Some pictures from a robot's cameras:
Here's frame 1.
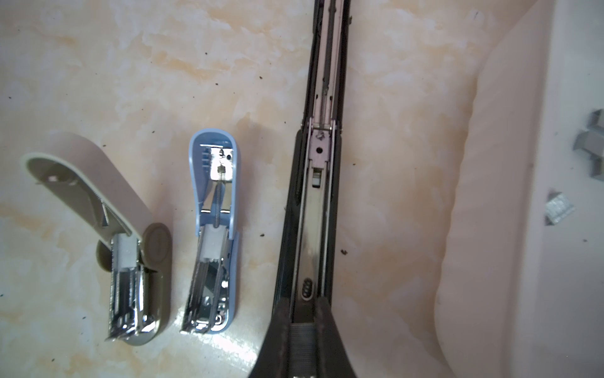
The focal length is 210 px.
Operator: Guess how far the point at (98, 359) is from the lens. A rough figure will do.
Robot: roughly 13 cm
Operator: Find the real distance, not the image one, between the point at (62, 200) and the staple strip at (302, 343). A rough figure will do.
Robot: roughly 12 cm
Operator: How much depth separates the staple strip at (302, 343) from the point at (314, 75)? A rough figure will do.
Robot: roughly 5 cm
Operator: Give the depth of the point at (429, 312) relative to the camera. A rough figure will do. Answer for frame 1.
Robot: roughly 13 cm
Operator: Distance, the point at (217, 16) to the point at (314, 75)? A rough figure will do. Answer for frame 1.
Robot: roughly 11 cm
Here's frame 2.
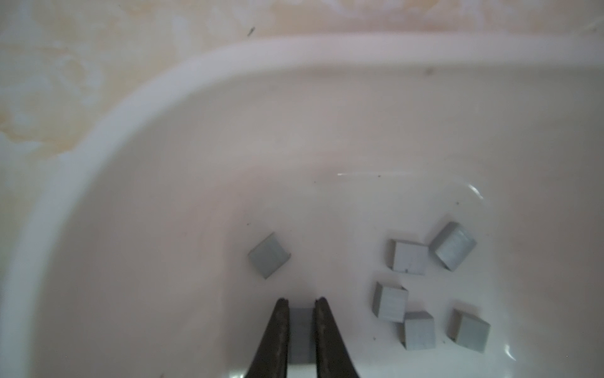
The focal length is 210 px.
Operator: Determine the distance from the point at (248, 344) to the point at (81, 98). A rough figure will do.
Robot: roughly 13 cm
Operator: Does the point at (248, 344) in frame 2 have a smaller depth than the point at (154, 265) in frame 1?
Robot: yes
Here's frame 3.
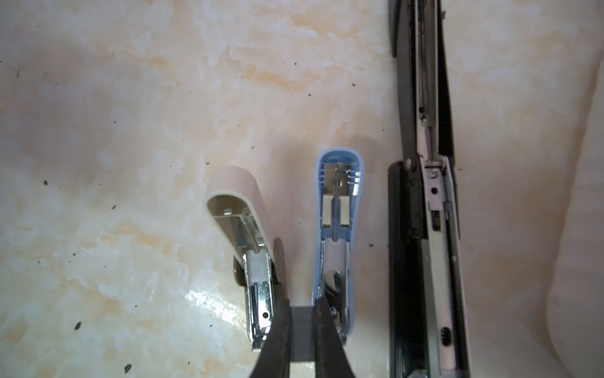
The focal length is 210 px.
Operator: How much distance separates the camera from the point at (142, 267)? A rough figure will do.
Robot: roughly 16 cm
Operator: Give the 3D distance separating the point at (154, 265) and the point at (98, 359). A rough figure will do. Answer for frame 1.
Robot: roughly 7 cm
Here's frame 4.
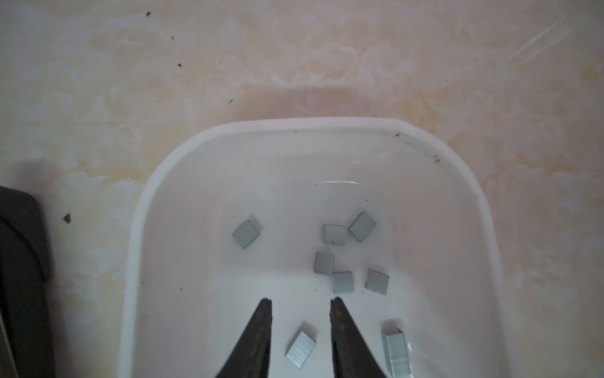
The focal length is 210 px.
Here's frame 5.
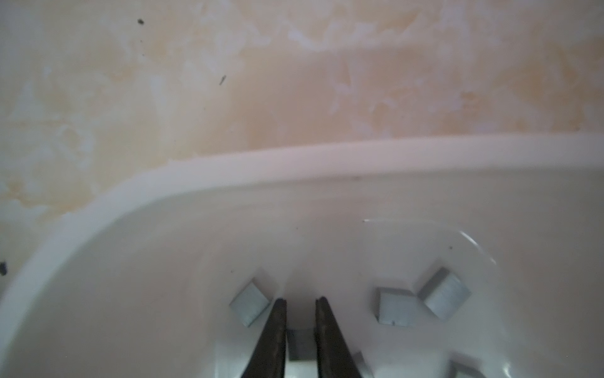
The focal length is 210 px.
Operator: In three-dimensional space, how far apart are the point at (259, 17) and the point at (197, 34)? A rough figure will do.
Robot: roughly 3 cm
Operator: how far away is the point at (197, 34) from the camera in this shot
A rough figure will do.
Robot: roughly 11 cm
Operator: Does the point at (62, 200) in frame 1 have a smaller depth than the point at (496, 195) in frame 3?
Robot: yes
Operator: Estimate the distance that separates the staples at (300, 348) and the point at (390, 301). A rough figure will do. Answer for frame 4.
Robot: roughly 7 cm
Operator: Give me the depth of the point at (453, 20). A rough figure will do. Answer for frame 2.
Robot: roughly 11 cm
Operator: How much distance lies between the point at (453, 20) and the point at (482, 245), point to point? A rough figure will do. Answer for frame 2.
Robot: roughly 11 cm
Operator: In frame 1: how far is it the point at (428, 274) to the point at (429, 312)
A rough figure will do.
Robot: roughly 2 cm
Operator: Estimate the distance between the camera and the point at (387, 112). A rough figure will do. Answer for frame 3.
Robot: roughly 15 cm
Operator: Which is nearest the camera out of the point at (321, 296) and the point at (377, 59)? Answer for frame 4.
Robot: the point at (321, 296)
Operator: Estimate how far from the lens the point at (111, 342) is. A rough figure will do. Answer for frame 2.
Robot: roughly 9 cm
